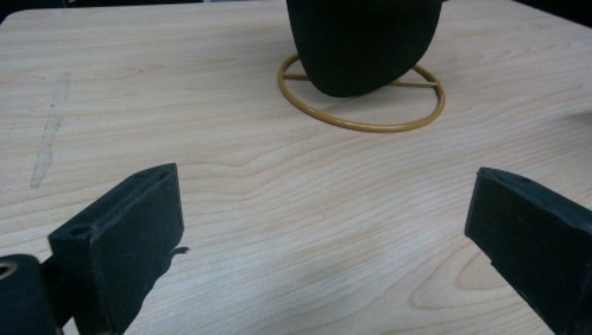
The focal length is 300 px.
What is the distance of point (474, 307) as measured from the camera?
14.3 cm

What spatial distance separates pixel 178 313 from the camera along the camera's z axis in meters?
0.134

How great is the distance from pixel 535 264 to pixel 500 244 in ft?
0.034

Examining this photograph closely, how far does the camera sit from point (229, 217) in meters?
0.173

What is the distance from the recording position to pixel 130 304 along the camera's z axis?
0.067m

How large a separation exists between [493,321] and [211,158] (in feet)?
0.594

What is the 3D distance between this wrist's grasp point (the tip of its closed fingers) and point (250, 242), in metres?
0.067

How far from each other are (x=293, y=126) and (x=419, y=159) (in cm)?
9.7

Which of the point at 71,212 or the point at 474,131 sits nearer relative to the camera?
the point at 71,212

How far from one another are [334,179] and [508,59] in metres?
0.323

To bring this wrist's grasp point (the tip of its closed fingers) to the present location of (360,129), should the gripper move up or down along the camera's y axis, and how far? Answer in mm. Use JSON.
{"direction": "up", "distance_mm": 38}

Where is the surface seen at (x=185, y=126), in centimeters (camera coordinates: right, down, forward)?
(-8.5, -3.2, 23.1)

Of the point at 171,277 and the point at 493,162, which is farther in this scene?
the point at 493,162

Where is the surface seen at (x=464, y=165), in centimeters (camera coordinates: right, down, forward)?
(12.1, -0.2, 21.8)

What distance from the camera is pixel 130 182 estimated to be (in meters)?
0.076

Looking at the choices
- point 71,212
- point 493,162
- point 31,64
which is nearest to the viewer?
point 71,212

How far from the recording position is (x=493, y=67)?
34.7cm

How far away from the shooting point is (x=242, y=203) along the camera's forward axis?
7.11 inches

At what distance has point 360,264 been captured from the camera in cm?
15.6

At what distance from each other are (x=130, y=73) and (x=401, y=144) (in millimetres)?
253

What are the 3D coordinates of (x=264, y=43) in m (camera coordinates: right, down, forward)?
(-0.037, -0.144, 0.352)

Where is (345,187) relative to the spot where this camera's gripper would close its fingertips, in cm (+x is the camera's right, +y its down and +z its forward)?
(2.2, 0.5, 8.1)

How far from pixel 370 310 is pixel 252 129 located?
0.151 meters

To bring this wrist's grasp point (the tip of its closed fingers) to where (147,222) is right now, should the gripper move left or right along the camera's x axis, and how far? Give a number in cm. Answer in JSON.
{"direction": "left", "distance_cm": 4.6}

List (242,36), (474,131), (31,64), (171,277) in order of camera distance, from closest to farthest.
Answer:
(171,277) → (474,131) → (31,64) → (242,36)

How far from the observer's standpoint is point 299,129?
0.237 meters
